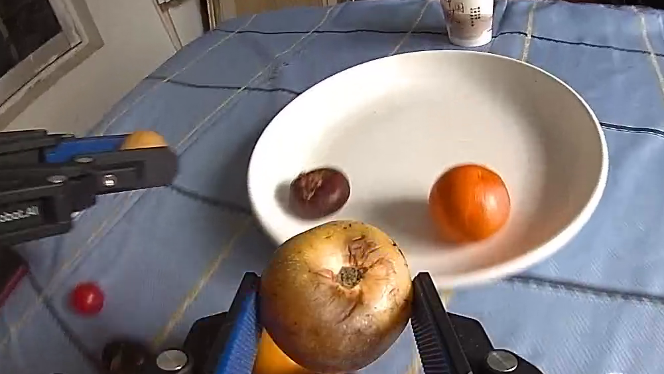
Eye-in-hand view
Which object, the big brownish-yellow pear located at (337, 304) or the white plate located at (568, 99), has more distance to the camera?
Probably the white plate.

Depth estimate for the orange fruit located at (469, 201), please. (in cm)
21 centimetres, roughly.

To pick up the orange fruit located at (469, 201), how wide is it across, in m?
That'd be about 0.05 metres.

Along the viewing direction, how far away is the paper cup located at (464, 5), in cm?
41 centimetres, roughly.

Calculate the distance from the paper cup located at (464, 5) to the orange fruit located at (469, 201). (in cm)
Around 29 centimetres, point to point.

